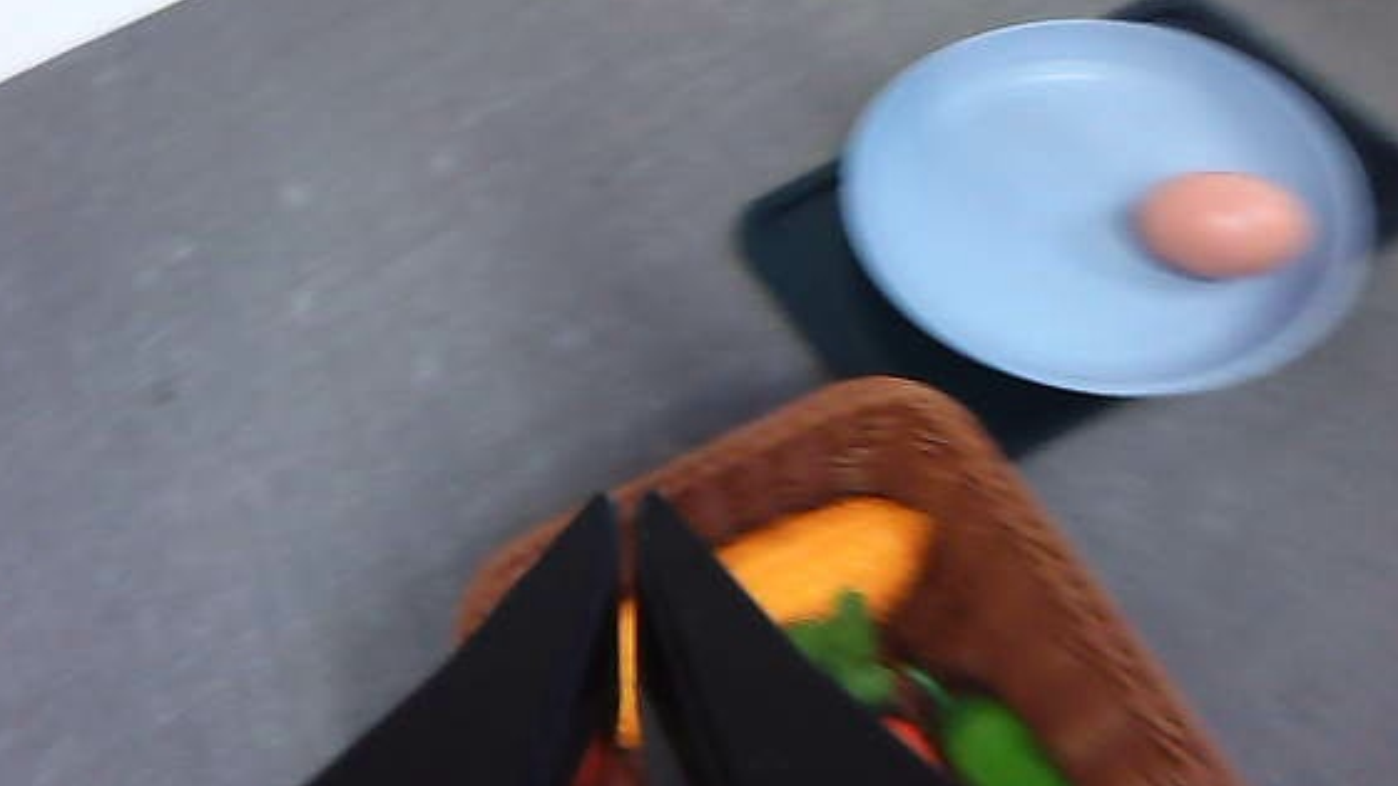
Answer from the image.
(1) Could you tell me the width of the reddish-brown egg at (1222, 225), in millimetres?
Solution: About 44 millimetres, judging by the image.
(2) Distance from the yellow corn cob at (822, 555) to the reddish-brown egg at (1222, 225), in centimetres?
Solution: approx 22.2 centimetres
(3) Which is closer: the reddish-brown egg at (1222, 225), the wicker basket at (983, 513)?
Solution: The wicker basket, it seems.
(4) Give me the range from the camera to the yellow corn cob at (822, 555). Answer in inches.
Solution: Maybe 15.5 inches.
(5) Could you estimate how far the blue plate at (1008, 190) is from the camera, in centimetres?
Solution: Maybe 53.5 centimetres.
